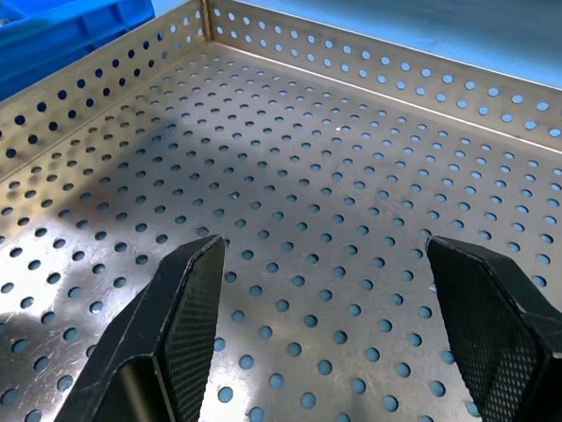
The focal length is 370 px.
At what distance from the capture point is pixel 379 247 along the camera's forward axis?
191mm

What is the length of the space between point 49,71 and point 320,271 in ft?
0.711

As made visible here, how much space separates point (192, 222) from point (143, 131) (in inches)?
3.66

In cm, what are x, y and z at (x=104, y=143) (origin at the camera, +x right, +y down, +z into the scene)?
(-11.7, -4.5, 24.7)

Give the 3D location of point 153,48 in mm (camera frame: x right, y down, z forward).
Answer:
(-98, -124, 285)

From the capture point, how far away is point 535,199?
21.2cm

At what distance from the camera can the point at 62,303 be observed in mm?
174

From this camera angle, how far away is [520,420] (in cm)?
6.1

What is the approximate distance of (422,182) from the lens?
22.2 centimetres

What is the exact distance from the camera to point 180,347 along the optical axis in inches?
2.59

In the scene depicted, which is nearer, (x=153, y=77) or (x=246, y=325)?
(x=246, y=325)

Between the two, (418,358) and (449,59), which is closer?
(418,358)

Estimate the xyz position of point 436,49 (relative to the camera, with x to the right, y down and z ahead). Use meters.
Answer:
(0.124, -0.128, 0.293)

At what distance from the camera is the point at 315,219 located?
204 millimetres

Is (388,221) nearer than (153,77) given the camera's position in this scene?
Yes

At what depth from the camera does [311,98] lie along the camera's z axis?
0.275m

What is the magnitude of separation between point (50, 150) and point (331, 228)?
0.188m

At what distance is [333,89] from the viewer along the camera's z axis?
281 mm

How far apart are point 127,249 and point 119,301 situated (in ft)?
0.099

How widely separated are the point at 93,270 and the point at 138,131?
0.359ft

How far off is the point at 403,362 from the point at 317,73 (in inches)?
8.67
